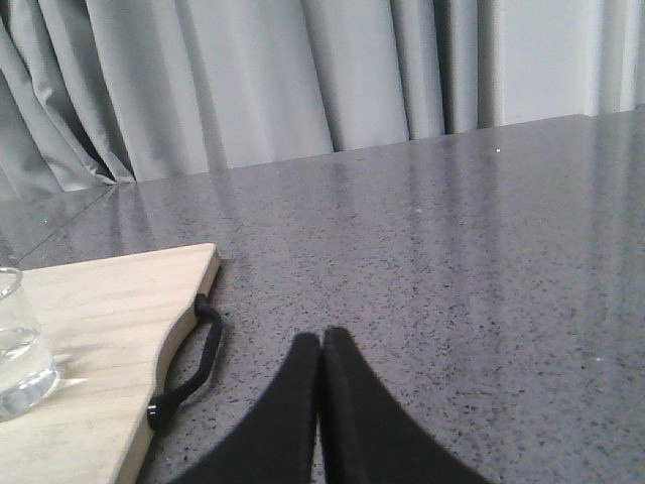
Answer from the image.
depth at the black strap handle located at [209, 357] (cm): 27.1
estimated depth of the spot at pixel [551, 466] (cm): 18.9
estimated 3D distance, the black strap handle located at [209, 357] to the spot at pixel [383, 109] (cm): 50.4
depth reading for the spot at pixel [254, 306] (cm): 33.6
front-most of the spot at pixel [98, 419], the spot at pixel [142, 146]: spot at pixel [98, 419]
